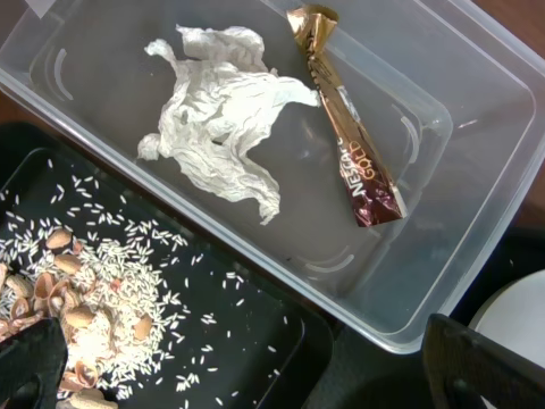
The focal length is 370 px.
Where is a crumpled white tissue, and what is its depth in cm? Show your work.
Pixel: (218, 126)
Endpoints: (187, 176), (261, 37)
Size in the image = √((261 − 187)² + (176 − 37)²) = 157 px
True size ≈ 11.5 cm
Distance from the camera = focal length × true size / size in the image = 370 × 11.5 / 157 = 27.1 cm
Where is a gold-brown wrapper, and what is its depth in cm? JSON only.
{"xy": [343, 114], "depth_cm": 27.3}
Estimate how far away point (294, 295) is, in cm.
28.6
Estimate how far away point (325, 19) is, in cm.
26.1
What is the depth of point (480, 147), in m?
0.25
